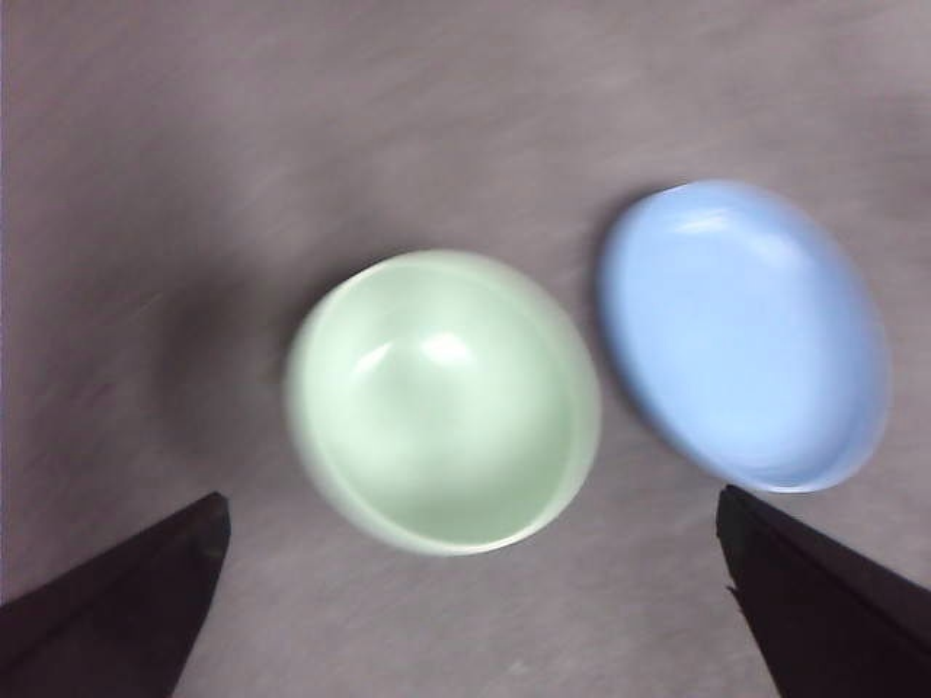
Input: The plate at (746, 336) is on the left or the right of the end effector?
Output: right
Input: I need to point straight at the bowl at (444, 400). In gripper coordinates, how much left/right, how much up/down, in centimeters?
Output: left 1.8 cm, down 7.5 cm
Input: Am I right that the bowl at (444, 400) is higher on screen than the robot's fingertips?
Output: yes
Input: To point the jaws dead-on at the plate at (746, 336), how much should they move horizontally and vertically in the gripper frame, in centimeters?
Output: right 17.0 cm, down 6.8 cm
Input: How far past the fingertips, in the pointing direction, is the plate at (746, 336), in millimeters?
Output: 290 mm
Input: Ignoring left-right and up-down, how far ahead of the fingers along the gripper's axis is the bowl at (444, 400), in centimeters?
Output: 21.0 cm
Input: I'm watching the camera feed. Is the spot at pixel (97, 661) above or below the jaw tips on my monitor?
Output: below
